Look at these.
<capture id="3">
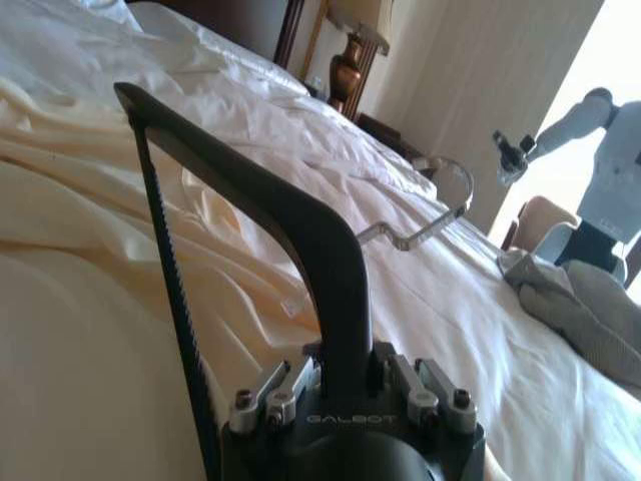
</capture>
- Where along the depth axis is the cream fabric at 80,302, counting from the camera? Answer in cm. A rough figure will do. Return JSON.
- {"result_cm": 22}
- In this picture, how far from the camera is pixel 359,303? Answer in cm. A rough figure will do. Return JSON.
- {"result_cm": 19}
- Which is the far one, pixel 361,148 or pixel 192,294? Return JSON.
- {"result": "pixel 361,148"}
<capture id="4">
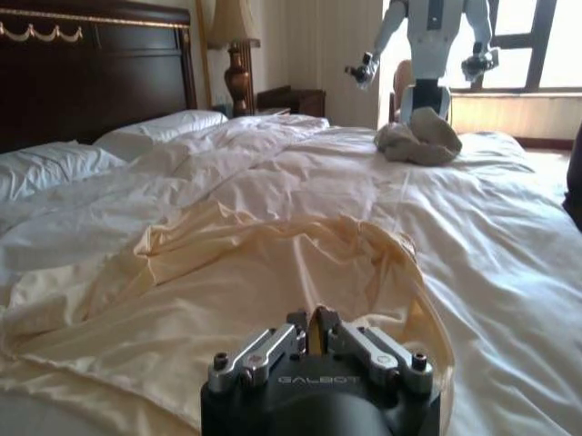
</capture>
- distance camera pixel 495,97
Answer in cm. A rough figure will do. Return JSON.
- {"result_cm": 374}
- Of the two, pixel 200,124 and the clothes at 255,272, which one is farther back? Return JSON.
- {"result": "pixel 200,124"}
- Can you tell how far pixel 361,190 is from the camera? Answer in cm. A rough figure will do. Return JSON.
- {"result_cm": 96}
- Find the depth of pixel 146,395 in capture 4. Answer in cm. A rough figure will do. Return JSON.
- {"result_cm": 39}
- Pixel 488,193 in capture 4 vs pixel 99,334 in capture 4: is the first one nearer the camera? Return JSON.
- {"result": false}
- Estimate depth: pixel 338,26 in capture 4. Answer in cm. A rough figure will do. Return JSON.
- {"result_cm": 341}
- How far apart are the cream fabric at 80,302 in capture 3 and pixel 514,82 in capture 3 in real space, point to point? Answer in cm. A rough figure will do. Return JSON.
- {"result_cm": 337}
